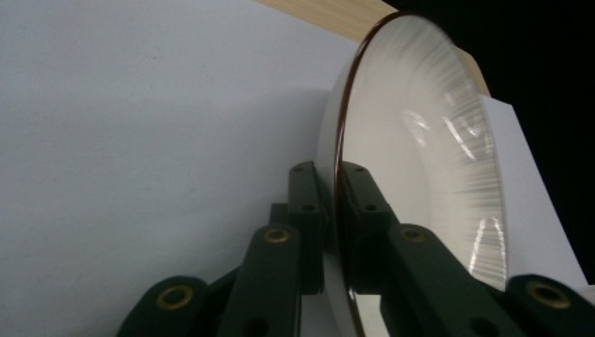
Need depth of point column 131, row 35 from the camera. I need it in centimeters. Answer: 11.0 cm.
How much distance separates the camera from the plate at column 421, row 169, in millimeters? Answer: 193 mm.
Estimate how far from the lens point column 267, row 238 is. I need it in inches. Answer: 2.7 in.
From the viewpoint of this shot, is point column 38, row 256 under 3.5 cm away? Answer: No.
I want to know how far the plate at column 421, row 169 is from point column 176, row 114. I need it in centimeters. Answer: 14.9 cm.
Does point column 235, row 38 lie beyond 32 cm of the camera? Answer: No.
